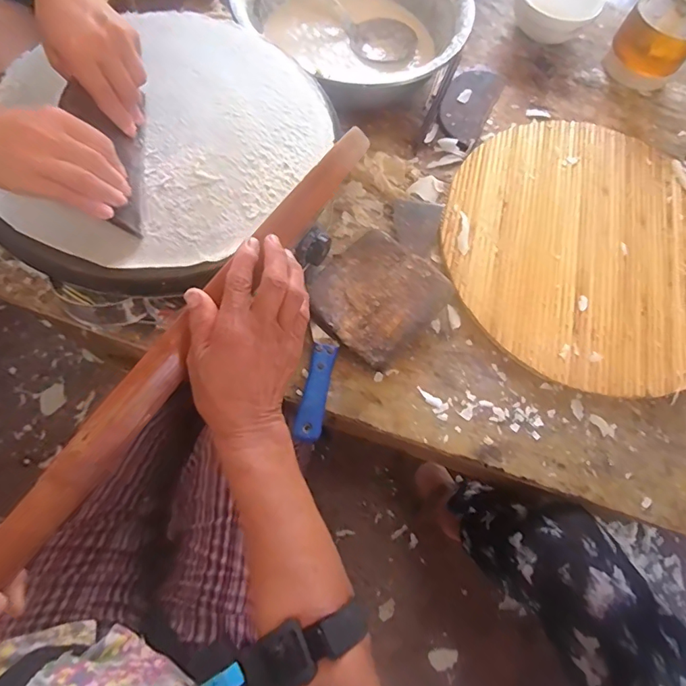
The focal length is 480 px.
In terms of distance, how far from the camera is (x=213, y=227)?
1.570 ft

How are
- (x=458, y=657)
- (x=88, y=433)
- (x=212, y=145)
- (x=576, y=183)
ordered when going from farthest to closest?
(x=458, y=657) > (x=576, y=183) > (x=212, y=145) > (x=88, y=433)

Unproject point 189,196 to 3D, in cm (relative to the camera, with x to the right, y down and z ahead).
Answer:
(-15.5, -15.0, 48.3)

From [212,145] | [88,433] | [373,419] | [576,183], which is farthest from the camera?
[576,183]

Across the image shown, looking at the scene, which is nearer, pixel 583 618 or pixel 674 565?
pixel 583 618

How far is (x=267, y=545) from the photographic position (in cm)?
34.9

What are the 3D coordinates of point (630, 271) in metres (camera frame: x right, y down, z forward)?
(0.408, -0.103, 0.647)

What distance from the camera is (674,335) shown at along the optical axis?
0.613 m

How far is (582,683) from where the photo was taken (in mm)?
541

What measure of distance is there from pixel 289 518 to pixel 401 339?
28.5 cm

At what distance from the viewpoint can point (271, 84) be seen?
53.8 centimetres

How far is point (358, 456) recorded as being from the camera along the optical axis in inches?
39.22

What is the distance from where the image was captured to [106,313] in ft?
1.606

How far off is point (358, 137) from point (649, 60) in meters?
0.644

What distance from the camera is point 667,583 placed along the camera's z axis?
944mm

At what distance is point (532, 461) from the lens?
569 mm

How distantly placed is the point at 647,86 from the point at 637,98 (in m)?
0.024

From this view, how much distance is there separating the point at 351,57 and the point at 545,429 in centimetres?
64.6

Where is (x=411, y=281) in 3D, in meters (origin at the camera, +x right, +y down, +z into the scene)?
(0.089, -0.080, 0.604)

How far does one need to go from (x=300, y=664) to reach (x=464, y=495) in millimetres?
455

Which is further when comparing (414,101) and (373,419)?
(414,101)

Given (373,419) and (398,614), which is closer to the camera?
(373,419)

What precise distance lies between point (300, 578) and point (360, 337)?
0.297 m
